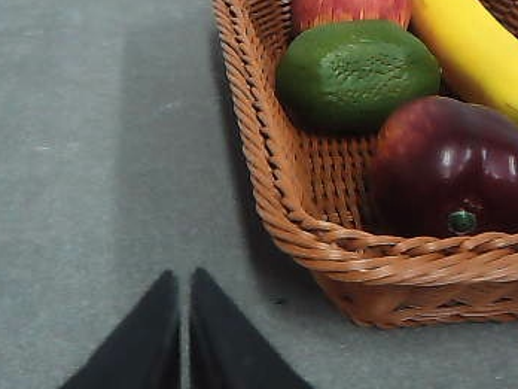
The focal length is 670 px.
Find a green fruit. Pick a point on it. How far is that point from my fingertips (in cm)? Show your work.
Where the fingertips would meet: pixel (191, 289), depth ≈ 12.3 cm
Green fruit: pixel (344, 73), depth ≈ 32.7 cm
Forward = object depth − fingertip depth = 32.7 − 12.3 = 20.4 cm
Right of the fingertips ≈ 7.6 cm
Down from the fingertips ≈ -5.6 cm
Total distance = √(forward² + right² + down²) = √(20.4² + 7.6² + (-5.6)²) = 22.5 cm
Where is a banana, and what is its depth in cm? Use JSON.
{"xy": [487, 63], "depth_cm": 34.1}
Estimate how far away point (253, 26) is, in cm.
43.2
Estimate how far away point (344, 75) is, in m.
0.33
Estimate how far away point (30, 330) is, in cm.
26.5
